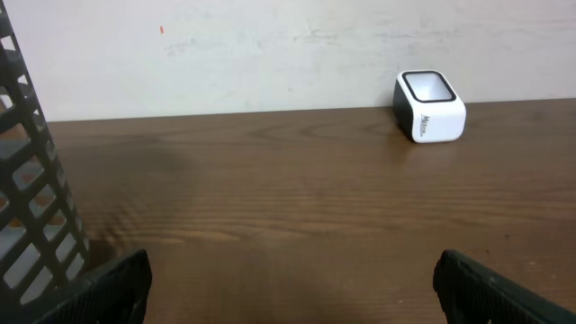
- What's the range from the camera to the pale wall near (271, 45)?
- 53.9cm
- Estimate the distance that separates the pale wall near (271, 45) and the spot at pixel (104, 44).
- 29.8cm
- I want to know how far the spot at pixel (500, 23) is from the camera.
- 54.3cm
